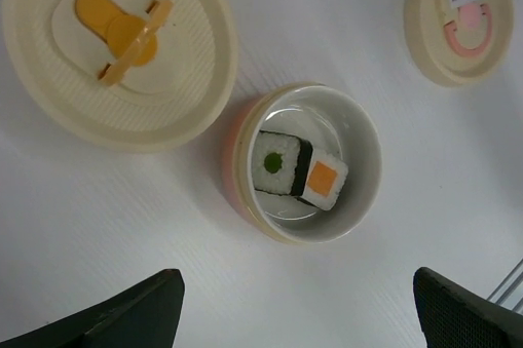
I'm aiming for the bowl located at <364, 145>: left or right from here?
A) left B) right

B

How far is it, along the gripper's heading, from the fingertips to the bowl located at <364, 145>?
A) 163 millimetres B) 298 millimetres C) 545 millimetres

A

